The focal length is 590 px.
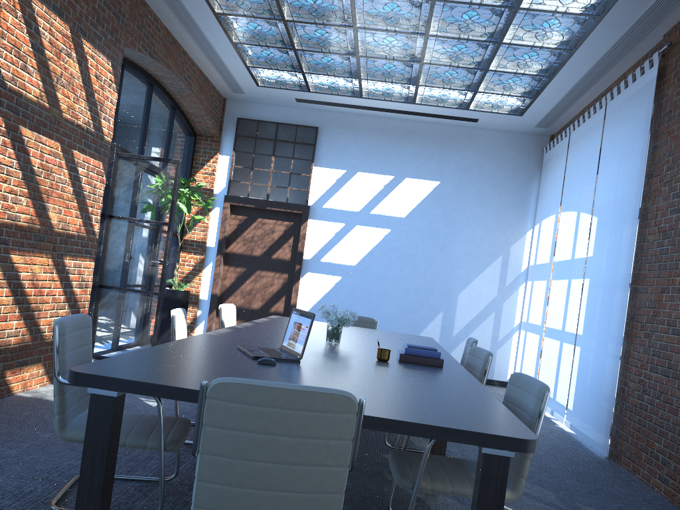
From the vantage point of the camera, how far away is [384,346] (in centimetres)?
478

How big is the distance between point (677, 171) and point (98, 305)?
6168 millimetres

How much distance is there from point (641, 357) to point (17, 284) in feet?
17.2

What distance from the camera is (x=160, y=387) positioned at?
221 centimetres

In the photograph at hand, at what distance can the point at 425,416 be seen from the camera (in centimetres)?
227

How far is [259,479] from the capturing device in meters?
1.96

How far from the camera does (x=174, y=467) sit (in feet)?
12.0

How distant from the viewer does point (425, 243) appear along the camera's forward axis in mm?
9339

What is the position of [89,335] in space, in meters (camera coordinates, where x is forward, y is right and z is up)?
(3.25, -1.38, -0.32)

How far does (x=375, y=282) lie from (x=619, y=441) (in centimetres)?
472

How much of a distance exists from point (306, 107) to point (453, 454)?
6427mm

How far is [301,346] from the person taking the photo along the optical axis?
3.28 meters

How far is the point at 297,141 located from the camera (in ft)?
31.0

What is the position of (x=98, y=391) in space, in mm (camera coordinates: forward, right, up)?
(2300, -944, -442)

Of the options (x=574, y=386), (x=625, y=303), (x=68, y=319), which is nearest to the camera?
(x=68, y=319)

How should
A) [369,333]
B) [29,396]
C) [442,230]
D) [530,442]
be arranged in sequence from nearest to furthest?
[530,442] → [29,396] → [369,333] → [442,230]

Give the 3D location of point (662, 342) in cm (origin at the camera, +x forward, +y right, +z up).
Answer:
(478, 262, -52)

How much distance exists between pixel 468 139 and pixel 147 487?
7578mm

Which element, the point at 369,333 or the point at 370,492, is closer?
the point at 370,492

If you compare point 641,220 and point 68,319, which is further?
point 641,220

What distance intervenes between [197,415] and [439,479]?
1413 mm

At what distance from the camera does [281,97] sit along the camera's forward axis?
912 centimetres

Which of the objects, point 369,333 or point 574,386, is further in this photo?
point 574,386
